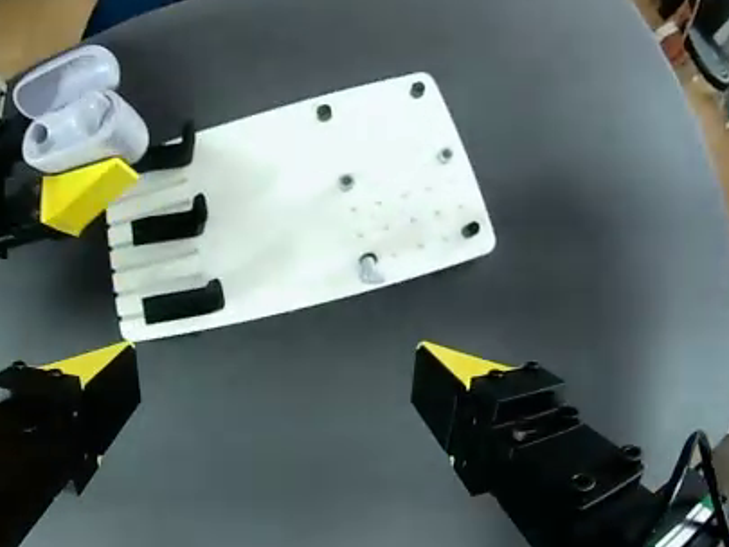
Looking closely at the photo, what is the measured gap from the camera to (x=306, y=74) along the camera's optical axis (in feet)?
0.961

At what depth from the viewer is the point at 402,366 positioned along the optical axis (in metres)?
0.275

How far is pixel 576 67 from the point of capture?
1.020ft

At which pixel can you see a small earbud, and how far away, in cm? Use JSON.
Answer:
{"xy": [368, 270], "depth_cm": 24.3}

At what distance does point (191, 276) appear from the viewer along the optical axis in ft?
0.871

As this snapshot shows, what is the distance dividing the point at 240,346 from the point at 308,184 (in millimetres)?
132

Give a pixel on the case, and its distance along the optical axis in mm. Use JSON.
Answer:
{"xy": [76, 116], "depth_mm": 100}

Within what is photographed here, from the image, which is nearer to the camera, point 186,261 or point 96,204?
point 96,204

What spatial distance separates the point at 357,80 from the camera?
295mm

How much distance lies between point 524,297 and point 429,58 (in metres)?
0.220

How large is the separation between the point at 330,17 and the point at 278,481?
408mm

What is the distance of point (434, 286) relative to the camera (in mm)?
281

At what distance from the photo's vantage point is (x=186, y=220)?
246 mm

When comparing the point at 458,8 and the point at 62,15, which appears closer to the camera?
the point at 458,8

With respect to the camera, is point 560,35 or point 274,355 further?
point 560,35

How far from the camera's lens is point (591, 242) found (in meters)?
0.293

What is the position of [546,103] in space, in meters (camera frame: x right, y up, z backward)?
(0.178, 0.148, -0.303)

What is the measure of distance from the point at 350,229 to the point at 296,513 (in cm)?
23.0

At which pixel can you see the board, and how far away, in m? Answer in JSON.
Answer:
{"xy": [290, 179], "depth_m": 0.277}

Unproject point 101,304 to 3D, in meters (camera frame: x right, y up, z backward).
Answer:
(-0.215, -0.034, -0.264)
